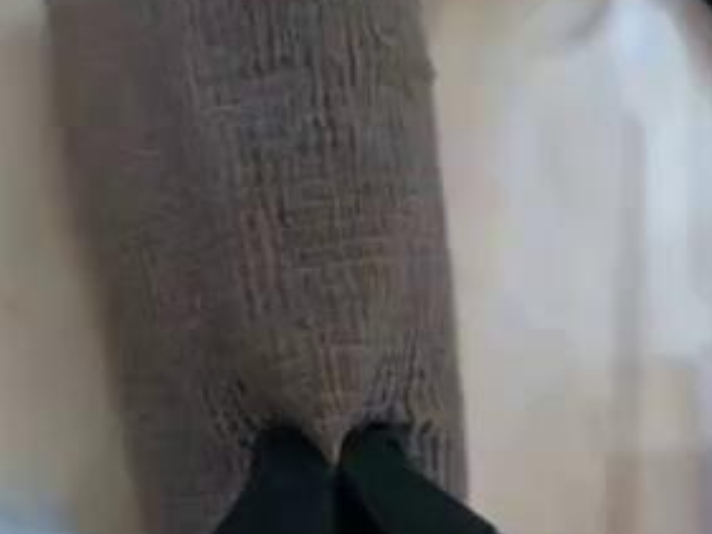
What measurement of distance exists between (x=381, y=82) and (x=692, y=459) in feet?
0.64

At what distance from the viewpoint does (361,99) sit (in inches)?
4.46

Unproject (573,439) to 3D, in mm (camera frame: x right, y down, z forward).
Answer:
(55, 45, 217)

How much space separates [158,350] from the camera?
0.389 ft

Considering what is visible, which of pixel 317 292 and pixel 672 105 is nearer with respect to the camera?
pixel 317 292

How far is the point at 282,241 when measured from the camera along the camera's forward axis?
10.8cm

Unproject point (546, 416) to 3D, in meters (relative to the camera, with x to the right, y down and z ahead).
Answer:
(0.047, 0.038, 0.212)

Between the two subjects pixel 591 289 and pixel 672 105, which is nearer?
pixel 591 289

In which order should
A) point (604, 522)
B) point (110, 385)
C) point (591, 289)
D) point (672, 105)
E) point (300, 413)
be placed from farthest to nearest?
point (672, 105) > point (591, 289) > point (604, 522) > point (110, 385) > point (300, 413)

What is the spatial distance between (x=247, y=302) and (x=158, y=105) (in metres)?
0.03

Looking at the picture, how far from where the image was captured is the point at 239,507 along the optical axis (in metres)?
0.08

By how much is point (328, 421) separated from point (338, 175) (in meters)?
0.03

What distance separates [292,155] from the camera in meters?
0.11

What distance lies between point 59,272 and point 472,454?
0.10 m

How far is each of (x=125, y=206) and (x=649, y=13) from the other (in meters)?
0.32

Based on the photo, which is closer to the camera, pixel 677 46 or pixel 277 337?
pixel 277 337

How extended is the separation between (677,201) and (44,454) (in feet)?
0.91

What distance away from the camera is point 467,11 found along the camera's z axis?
0.26 meters

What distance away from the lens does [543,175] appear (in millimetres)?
260

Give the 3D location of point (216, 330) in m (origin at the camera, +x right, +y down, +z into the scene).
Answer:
(-0.019, 0.009, 0.110)

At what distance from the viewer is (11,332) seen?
0.381 ft

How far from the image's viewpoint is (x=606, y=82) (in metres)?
0.32

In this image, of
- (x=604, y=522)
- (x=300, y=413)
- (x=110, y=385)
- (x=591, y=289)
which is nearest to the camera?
(x=300, y=413)
